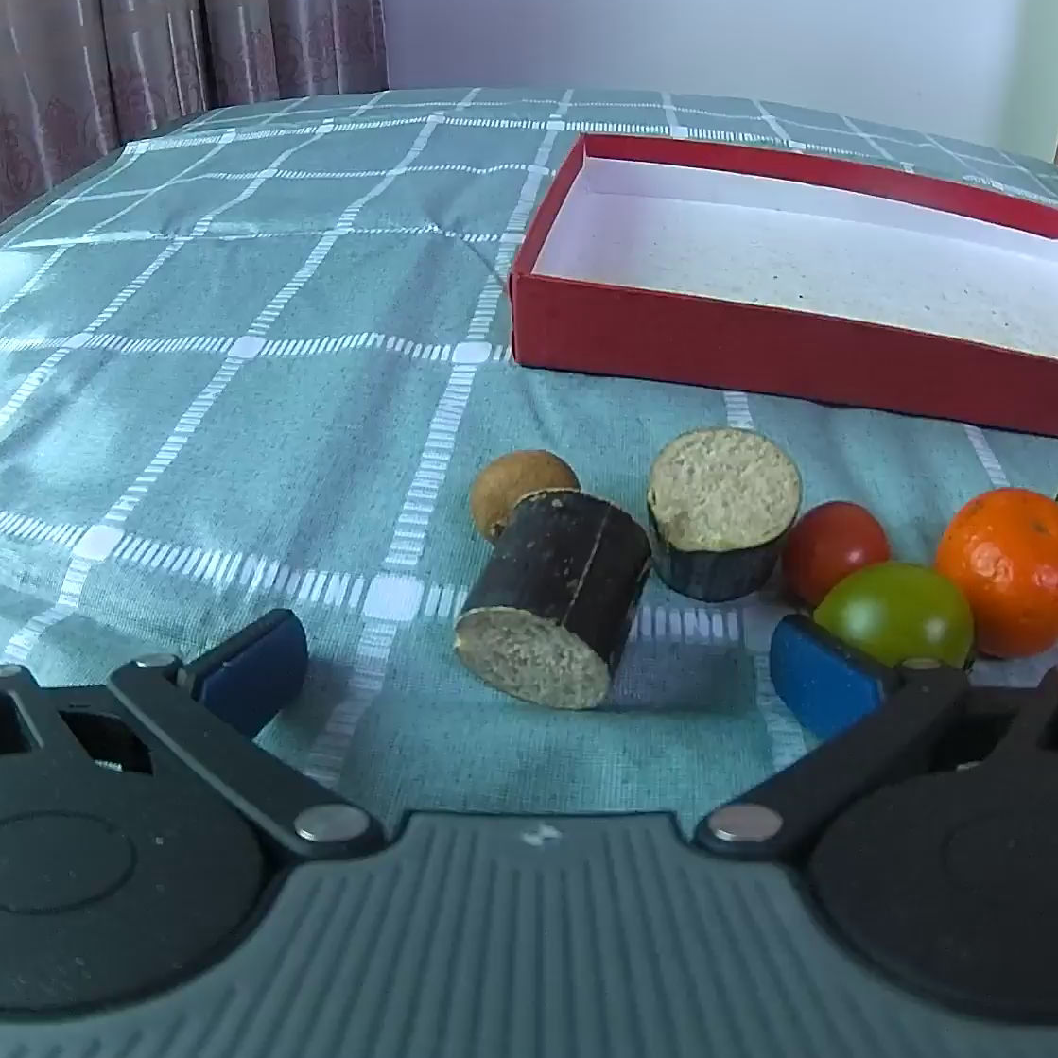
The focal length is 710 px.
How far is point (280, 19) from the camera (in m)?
0.994
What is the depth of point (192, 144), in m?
0.503
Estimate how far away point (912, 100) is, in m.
0.925
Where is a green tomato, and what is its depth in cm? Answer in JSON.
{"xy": [898, 613], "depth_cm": 12.4}
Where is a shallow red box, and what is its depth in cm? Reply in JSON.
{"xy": [667, 259], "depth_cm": 30.0}
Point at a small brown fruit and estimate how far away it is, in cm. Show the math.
Position in the image: (510, 468)
Edge pixels: (471, 515), (561, 458)
Apparent span = √((561 − 471)² + (515 − 458)²) = 107 px
Physical span ≈ 2.6 cm
Distance from the camera = focal length × physical span ÷ apparent span = 710 × 2.6 ÷ 107 = 17.3 cm
